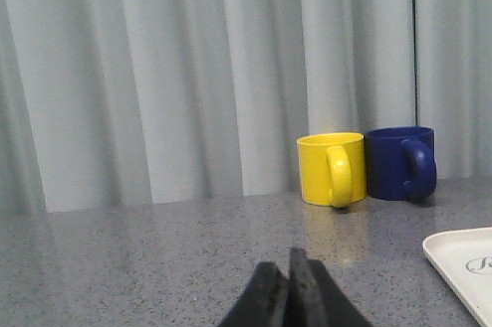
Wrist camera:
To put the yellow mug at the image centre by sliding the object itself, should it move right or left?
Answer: Left.
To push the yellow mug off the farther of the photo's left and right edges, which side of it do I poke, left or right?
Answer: Right.
